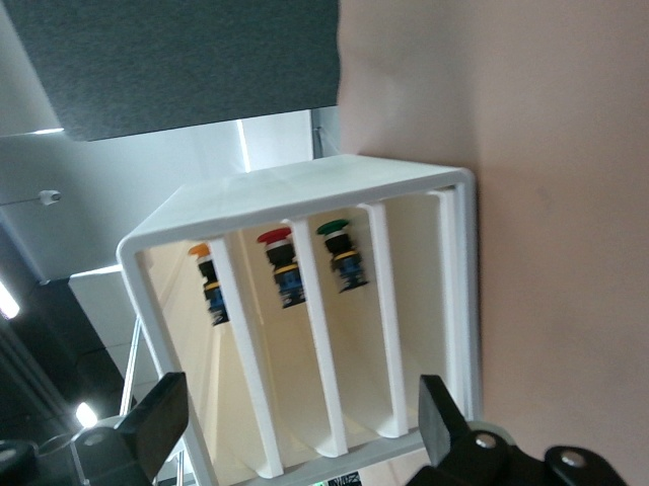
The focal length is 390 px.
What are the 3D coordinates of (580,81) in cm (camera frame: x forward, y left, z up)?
(22.2, -14.4, 9.5)

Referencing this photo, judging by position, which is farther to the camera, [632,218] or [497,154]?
[497,154]

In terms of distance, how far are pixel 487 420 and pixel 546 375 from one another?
0.133m

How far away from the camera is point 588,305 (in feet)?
0.809

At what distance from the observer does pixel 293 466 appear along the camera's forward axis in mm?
397

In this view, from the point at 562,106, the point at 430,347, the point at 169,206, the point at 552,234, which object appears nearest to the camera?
the point at 562,106

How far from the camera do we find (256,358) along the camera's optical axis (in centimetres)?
34.1

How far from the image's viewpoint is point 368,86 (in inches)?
21.86

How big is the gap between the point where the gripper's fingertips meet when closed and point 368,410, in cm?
30.6

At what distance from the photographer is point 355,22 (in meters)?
0.557

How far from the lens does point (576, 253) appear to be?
249mm

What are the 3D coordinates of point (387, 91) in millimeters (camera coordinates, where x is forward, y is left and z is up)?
(491, -75, 196)

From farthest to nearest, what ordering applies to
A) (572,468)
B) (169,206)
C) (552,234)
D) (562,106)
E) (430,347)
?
(430,347)
(169,206)
(552,234)
(562,106)
(572,468)

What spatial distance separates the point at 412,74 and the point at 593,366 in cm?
32.2

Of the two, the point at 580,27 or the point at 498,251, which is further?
the point at 498,251

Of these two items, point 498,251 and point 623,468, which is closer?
point 623,468

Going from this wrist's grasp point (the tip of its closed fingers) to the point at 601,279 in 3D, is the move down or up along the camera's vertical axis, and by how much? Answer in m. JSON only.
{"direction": "up", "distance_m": 0.043}

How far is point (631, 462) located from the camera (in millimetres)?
239

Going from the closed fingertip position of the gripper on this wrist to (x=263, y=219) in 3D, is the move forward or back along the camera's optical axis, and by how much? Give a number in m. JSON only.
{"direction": "forward", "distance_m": 0.138}

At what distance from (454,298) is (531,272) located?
0.307 ft

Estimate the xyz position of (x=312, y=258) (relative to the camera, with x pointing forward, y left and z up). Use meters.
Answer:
(0.329, 0.012, -0.009)

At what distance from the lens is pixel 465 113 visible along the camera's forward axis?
1.111ft

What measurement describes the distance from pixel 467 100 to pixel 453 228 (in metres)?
0.110

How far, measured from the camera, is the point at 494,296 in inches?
13.77

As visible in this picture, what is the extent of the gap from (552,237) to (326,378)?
222 millimetres

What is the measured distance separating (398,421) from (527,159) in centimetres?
28.0

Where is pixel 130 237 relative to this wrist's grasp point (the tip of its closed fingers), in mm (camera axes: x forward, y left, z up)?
(120, 133, 69)
